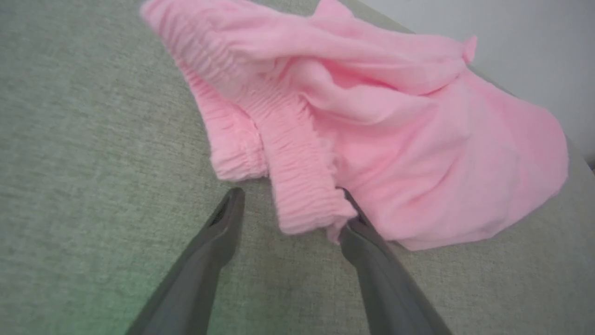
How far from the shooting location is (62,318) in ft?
0.22

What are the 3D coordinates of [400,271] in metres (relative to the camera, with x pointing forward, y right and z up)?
(0.063, 0.030, -0.031)

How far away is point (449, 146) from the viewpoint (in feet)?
0.35

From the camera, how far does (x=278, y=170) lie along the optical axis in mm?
86

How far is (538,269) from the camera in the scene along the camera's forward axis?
0.508 feet

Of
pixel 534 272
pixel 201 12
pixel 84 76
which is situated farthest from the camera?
pixel 534 272

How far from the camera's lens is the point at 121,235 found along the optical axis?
0.08m

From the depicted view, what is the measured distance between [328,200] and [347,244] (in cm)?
1.7

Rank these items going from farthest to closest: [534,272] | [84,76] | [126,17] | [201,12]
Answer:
[534,272], [126,17], [84,76], [201,12]

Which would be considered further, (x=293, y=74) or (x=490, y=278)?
(x=490, y=278)

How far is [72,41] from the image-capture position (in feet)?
0.33

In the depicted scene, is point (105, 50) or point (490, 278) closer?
point (105, 50)

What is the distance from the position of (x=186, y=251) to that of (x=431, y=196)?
0.10 meters

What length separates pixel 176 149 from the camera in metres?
0.10

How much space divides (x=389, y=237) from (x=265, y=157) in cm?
6.5

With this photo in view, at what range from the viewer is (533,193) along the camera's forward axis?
5.62 inches

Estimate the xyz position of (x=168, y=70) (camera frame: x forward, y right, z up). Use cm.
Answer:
(11.2, -6.2, 4.5)

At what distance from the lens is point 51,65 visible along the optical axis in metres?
0.09

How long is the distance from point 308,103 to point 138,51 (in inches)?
3.55

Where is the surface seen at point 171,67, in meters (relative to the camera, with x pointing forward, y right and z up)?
(0.113, -0.061, 0.047)

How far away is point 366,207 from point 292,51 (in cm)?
7.1

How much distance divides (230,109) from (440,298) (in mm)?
139

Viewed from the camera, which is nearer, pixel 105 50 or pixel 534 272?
pixel 105 50
